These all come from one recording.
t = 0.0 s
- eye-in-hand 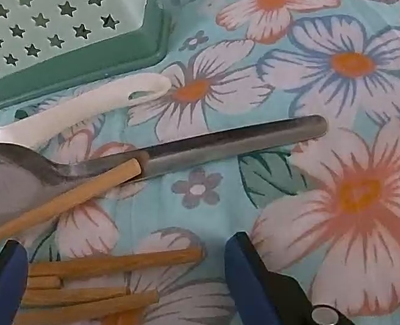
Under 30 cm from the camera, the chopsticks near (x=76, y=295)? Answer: Yes
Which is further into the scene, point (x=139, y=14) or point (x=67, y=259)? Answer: point (x=139, y=14)
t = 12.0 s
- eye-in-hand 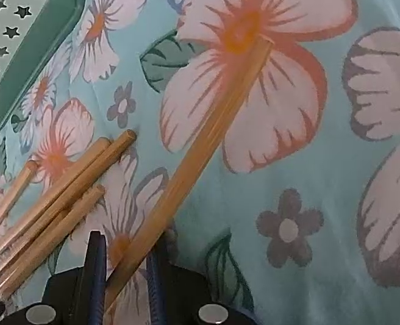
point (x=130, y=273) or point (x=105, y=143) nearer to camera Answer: point (x=130, y=273)
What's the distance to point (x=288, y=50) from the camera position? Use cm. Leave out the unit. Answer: 9.2
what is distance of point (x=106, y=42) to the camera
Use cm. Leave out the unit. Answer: 15.5
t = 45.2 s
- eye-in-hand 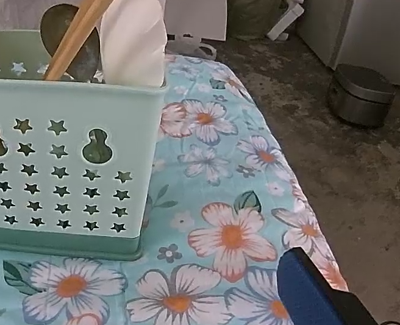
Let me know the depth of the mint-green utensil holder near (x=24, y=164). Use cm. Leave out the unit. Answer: 19.8
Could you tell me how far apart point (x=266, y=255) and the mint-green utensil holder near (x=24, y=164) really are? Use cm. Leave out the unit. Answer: 18.5
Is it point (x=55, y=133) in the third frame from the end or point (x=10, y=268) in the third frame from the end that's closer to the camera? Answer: point (x=10, y=268) in the third frame from the end
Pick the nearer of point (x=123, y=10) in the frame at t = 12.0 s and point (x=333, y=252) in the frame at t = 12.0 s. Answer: point (x=333, y=252) in the frame at t = 12.0 s
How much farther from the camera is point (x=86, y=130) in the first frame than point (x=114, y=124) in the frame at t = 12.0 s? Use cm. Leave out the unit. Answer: 3.0
